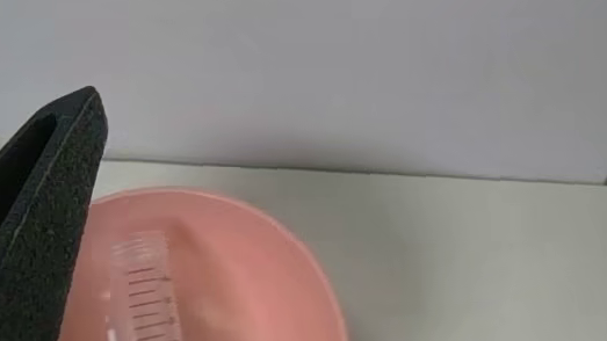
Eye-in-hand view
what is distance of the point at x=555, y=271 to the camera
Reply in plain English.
Judging by eye, the point at x=555, y=271 is 15.0 inches from the camera.
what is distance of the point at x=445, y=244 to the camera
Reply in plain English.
Judging by eye, the point at x=445, y=244 is 15.5 inches from the camera.
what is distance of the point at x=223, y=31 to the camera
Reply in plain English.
Judging by eye, the point at x=223, y=31 is 13.2 inches from the camera.
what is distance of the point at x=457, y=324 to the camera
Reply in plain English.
Judging by eye, the point at x=457, y=324 is 14.5 inches from the camera.
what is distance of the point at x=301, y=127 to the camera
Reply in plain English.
Judging by eye, the point at x=301, y=127 is 15.3 inches from the camera.
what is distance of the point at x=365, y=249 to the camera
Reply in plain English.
Judging by eye, the point at x=365, y=249 is 15.5 inches from the camera.
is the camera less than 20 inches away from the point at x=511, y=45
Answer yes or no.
yes
